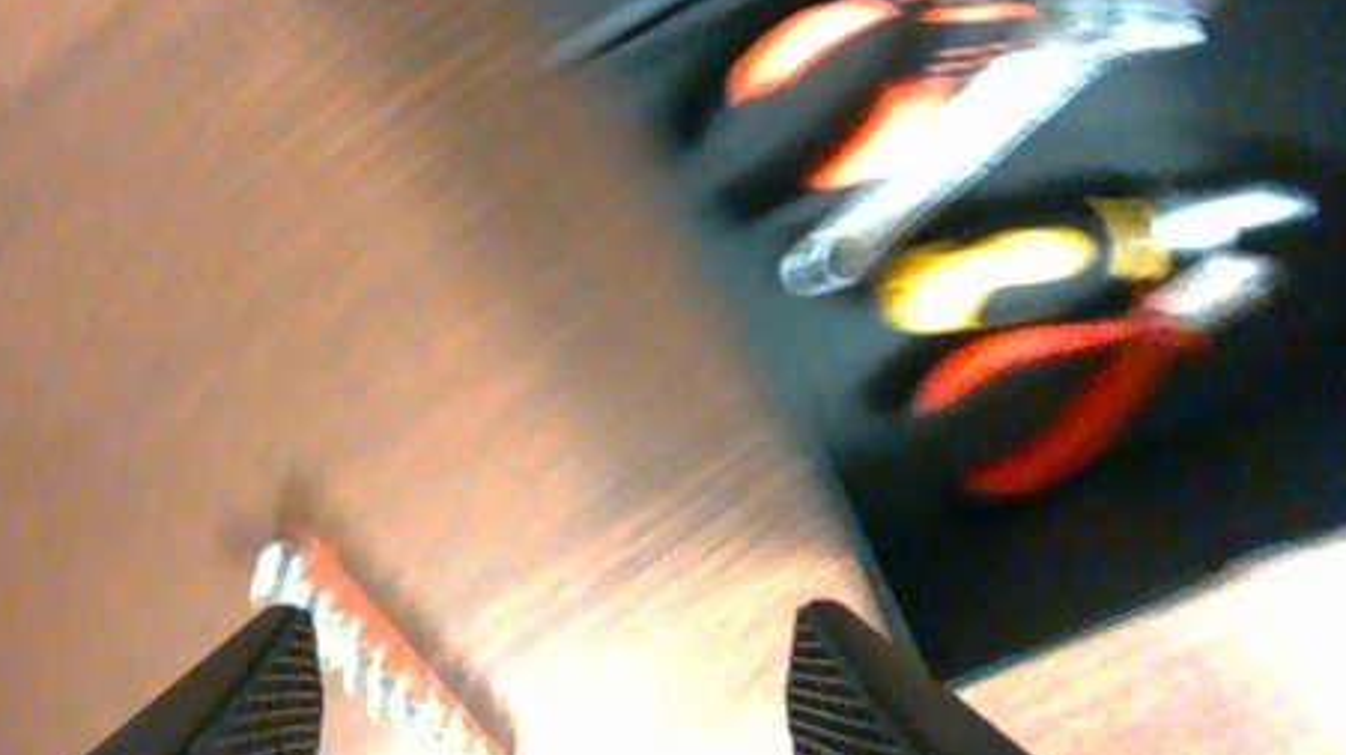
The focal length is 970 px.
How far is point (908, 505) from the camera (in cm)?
30.8
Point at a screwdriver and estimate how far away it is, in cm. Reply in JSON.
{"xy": [1040, 270], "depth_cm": 26.9}
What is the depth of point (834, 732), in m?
0.082
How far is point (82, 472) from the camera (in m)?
0.356
